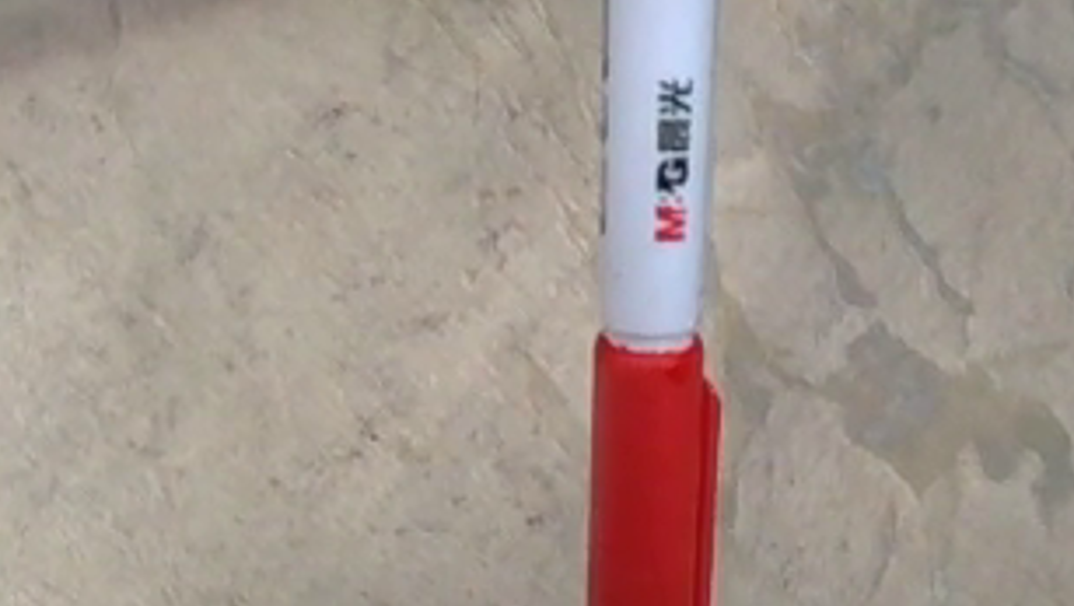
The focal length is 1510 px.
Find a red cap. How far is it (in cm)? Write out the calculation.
Pixel: (655, 425)
Opposite edges: (588, 528), (710, 533)
Span in pixels = √((710 - 588)² + (533 - 528)²) = 122 px
True span ≈ 1.2 cm
Depth = focal length · true span / span in pixels = 1510 · 1.2 / 122 = 14.9 cm
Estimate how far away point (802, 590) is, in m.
0.229
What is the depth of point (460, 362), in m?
0.223
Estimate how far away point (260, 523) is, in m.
0.199
